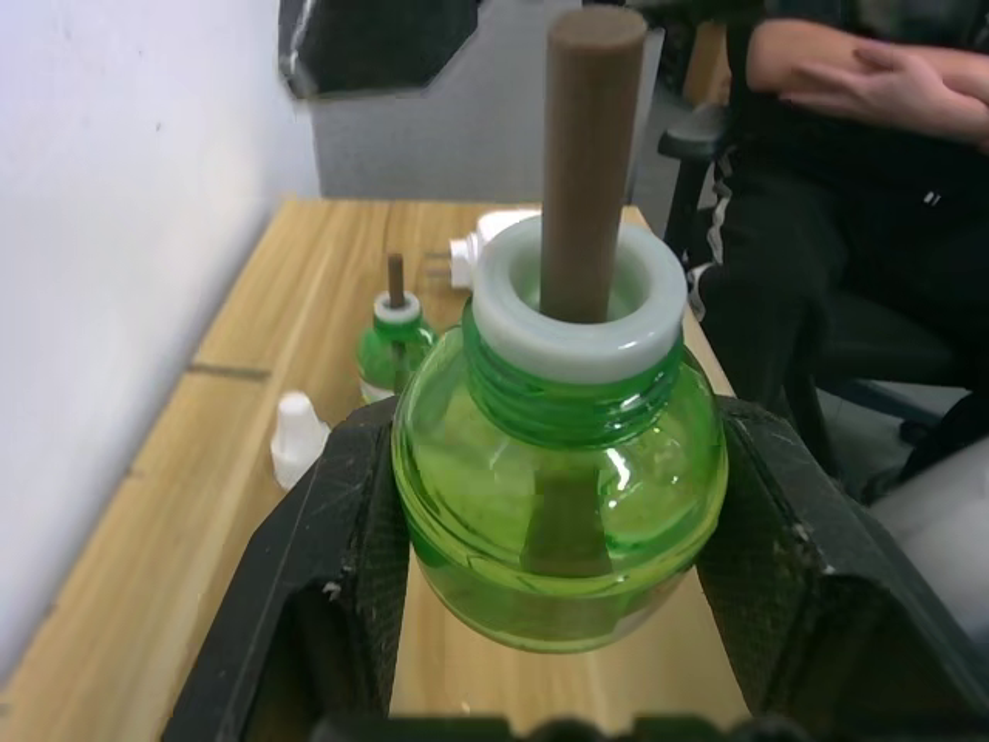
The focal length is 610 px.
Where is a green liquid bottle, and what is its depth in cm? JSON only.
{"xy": [557, 479], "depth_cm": 6.7}
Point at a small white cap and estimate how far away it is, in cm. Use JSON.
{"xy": [295, 432], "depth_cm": 24.1}
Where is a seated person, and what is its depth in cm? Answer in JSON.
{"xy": [867, 93], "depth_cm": 72.4}
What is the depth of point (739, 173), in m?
0.90
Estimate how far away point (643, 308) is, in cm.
6.3
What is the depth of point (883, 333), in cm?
85.2
